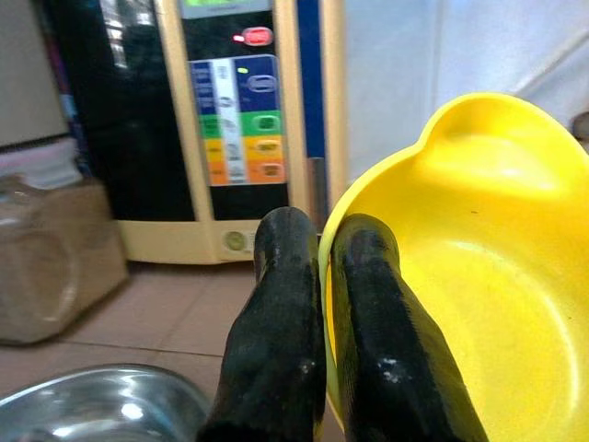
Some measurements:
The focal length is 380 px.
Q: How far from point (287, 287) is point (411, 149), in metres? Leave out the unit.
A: 0.082
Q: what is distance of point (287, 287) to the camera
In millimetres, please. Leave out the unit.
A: 69
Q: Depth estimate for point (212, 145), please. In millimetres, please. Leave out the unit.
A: 300
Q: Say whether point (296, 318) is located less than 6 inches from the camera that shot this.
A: yes
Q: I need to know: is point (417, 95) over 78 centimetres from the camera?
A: no
